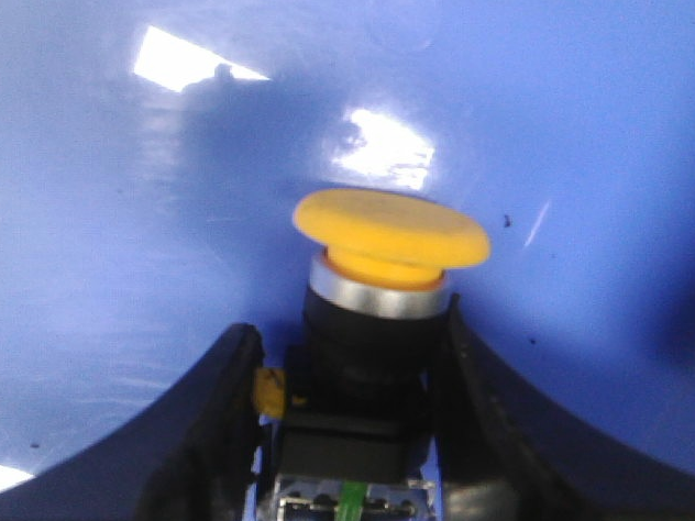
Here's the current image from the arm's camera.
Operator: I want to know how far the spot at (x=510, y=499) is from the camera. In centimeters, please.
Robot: 7.8
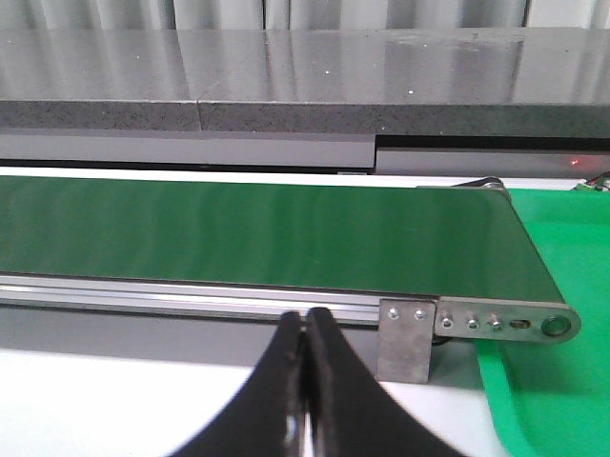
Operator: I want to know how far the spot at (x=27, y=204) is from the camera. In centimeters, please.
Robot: 40.6
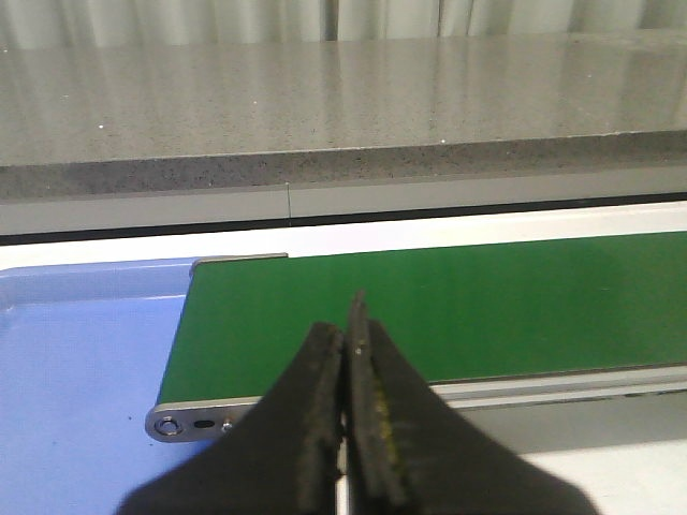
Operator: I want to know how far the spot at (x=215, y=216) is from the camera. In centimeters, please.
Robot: 61.0
